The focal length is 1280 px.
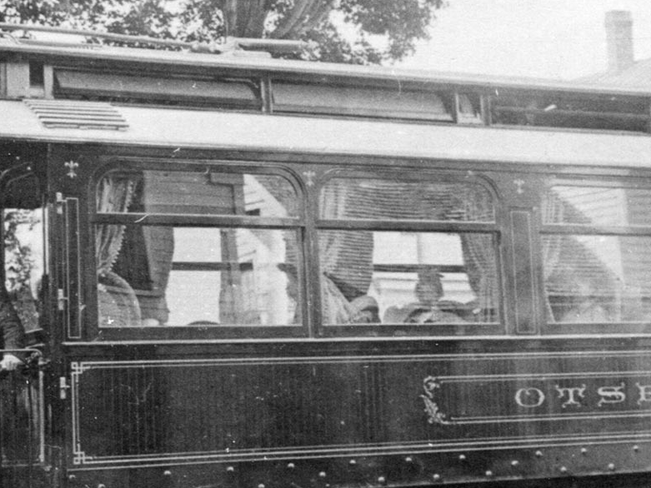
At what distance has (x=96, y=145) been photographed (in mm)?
6733

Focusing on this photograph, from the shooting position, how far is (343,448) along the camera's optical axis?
23.1 feet

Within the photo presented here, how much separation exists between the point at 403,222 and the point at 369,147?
0.47 metres

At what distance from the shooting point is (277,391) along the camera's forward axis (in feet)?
22.8

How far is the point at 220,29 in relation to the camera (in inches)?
519

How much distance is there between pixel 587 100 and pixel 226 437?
125 inches

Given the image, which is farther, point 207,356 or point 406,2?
point 406,2

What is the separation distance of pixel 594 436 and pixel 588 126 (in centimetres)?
198

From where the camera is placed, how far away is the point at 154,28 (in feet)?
42.7

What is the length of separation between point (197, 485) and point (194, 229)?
1.36 meters

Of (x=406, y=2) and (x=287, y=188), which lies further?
(x=406, y=2)

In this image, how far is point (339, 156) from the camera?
7.21 m

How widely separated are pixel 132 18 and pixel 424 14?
125 inches

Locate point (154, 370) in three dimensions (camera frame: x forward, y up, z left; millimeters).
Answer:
(6732, -660, 888)

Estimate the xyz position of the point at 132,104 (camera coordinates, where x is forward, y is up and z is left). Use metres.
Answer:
(7.06, 0.76, 1.04)

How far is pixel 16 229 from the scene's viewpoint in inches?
280

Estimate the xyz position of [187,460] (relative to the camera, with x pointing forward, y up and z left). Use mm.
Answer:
(6757, -1142, 725)

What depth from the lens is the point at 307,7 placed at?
12917 millimetres

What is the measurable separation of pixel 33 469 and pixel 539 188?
3337 mm

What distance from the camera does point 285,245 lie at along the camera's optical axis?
7090mm

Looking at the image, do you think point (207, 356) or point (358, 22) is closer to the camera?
point (207, 356)
